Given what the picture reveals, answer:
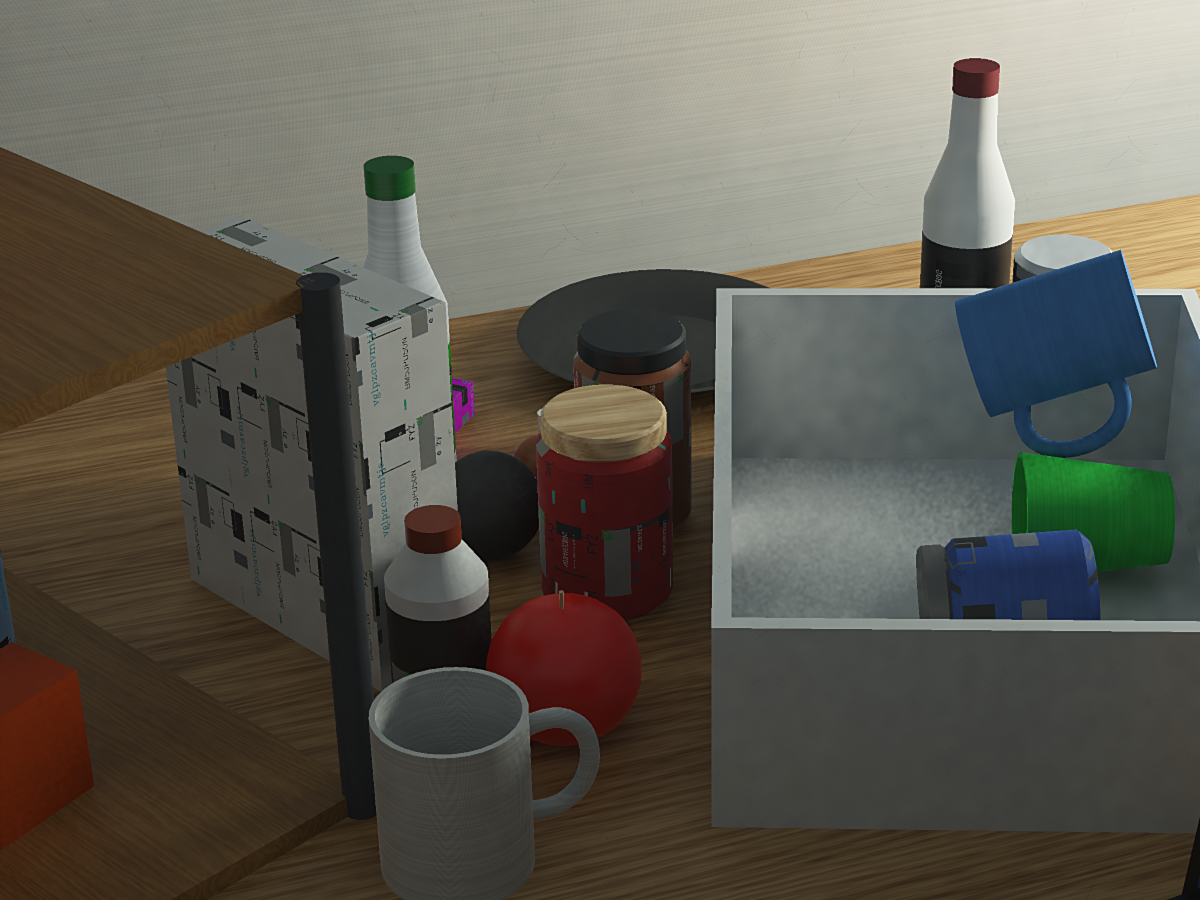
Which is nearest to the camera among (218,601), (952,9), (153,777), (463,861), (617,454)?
(463,861)

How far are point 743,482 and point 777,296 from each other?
12.2 cm

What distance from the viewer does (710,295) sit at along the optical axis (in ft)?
5.726

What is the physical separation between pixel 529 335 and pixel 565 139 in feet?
0.828

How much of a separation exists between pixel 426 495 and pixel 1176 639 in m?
0.408

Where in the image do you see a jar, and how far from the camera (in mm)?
(606, 498), 1328 mm

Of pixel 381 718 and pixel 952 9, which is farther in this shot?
pixel 952 9

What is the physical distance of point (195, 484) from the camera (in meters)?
1.382

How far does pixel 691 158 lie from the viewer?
1.913m

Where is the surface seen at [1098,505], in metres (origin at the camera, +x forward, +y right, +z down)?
(1.355, 0.287, 0.032)

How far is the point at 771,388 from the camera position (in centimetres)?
151.7

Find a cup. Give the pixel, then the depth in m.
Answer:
[1097, 507], 1.355 m

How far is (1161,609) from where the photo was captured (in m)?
1.368

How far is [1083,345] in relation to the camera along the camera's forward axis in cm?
135.8

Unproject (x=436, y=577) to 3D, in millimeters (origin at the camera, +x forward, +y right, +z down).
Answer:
(1248, -87, 67)

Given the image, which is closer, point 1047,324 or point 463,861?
point 463,861

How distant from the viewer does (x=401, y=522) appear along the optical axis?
1280 mm

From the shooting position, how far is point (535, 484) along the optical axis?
1421 millimetres

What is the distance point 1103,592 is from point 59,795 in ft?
1.994
